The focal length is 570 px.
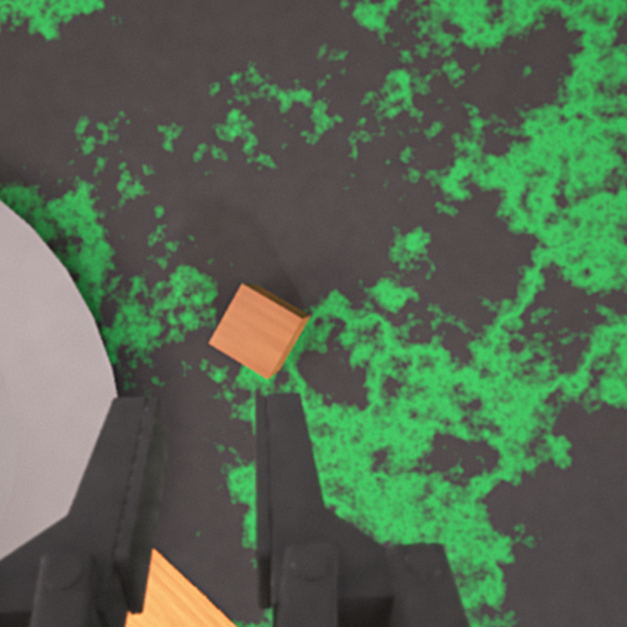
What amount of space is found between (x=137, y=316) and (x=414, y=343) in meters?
0.113

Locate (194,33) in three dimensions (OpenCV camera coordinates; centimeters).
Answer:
(-4.9, -11.5, 22.8)

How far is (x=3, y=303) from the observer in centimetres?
23.0

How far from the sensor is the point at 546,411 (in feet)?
0.722

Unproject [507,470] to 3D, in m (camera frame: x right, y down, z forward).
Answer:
(0.073, 0.059, 0.222)

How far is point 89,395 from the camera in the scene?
0.223m

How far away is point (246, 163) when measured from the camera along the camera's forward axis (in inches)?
8.99

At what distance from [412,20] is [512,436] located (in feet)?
0.535

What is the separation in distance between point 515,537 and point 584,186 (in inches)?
5.25

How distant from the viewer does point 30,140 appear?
0.780 feet

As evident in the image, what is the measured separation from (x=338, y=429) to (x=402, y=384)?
31 mm

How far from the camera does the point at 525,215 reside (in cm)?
21.8

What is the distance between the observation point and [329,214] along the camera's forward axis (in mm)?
226

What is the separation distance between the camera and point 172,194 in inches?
9.13
